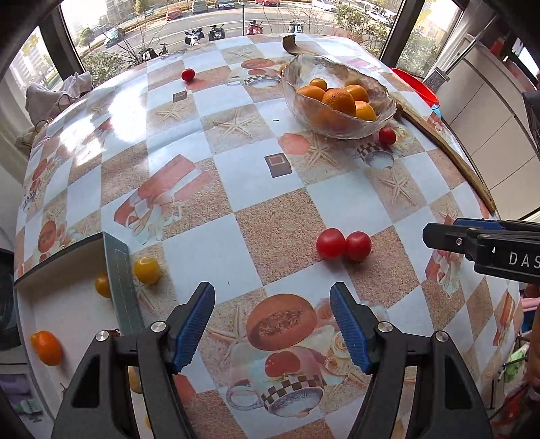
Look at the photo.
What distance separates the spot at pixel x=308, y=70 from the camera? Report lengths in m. 0.199
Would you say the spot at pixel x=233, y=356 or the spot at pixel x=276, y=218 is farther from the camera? spot at pixel x=276, y=218
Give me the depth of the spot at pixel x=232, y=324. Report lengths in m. 0.139
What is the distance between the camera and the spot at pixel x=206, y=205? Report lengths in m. 0.167
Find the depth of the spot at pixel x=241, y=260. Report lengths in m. 0.155
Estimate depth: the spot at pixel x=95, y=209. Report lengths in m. 0.159
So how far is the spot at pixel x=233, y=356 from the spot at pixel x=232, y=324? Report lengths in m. 0.025
